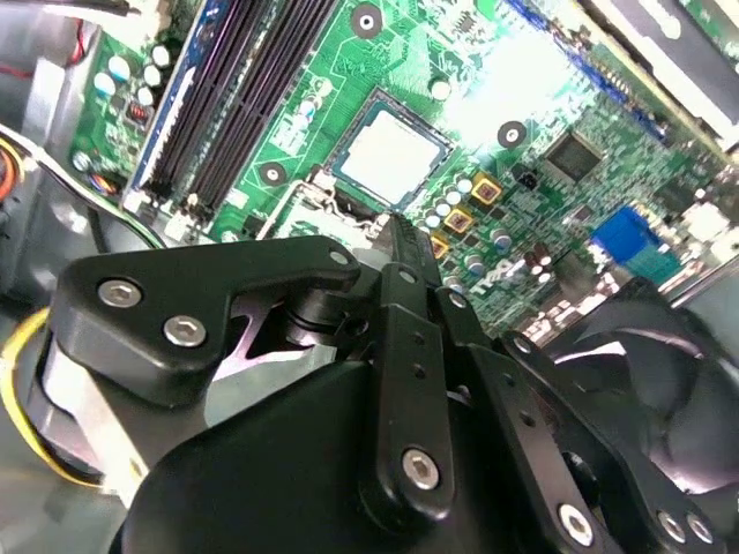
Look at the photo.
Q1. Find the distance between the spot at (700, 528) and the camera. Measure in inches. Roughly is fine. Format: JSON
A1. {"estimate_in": 3}

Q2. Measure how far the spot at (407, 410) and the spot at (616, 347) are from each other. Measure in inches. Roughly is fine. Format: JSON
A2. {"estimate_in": 6}

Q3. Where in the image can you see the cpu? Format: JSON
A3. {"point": [394, 157]}

